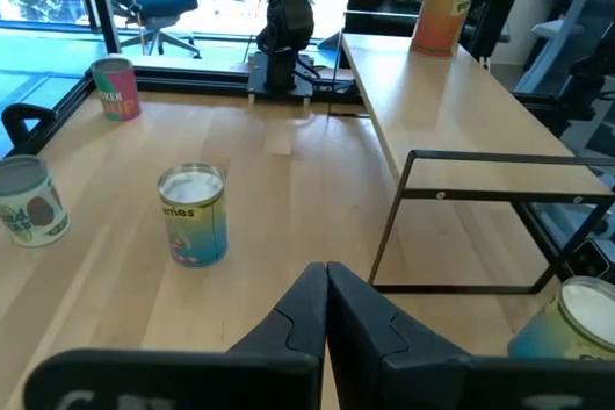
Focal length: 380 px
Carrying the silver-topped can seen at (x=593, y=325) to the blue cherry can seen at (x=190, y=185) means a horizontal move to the left in the frame.
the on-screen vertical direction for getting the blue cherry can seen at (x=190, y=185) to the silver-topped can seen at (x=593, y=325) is down
